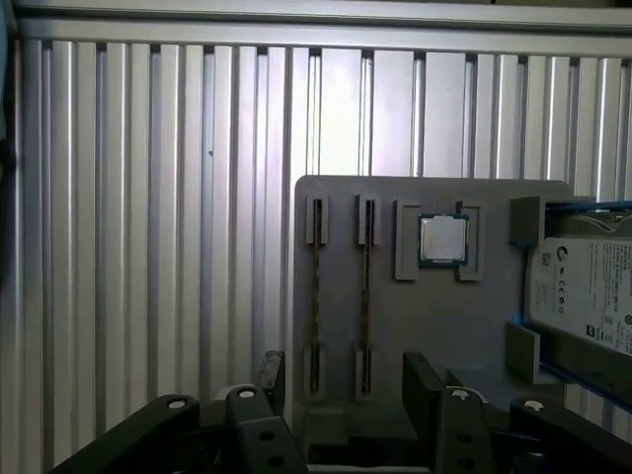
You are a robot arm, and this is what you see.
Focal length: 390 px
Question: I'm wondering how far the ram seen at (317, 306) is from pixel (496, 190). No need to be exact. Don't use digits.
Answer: six inches

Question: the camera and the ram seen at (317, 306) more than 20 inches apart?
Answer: no

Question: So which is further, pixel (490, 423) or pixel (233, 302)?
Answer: pixel (233, 302)

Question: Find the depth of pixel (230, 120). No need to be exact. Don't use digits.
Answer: eleven inches

